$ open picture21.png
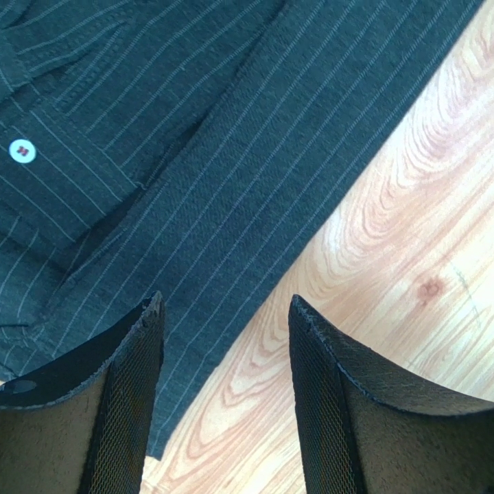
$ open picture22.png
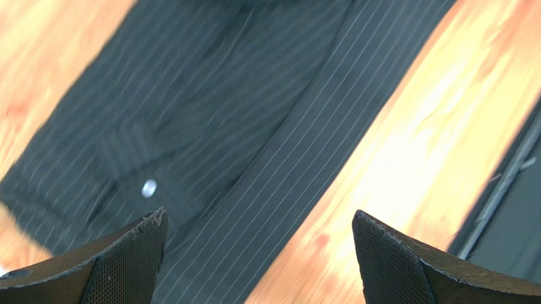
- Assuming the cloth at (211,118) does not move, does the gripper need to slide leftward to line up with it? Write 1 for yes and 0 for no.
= 1
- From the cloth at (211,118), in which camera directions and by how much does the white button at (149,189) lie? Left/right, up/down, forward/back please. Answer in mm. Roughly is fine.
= left: 62, down: 72, back: 8
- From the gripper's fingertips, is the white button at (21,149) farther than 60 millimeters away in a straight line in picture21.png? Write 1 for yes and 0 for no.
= 1
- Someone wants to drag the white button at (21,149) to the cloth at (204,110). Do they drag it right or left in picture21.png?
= right
